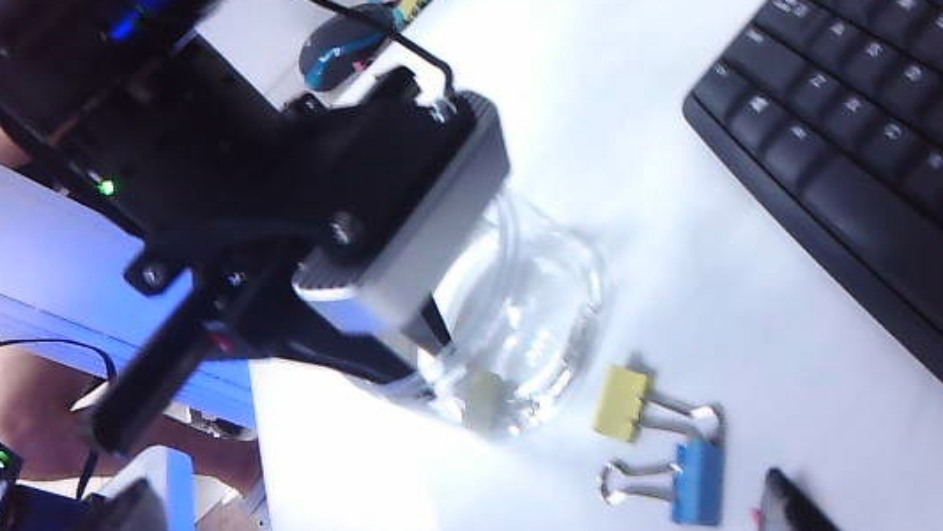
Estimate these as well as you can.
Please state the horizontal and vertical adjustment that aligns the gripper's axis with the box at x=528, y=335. 1mm to the left / 168mm down.
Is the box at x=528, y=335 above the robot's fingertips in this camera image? Yes.
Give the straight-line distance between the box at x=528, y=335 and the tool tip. ~265mm.
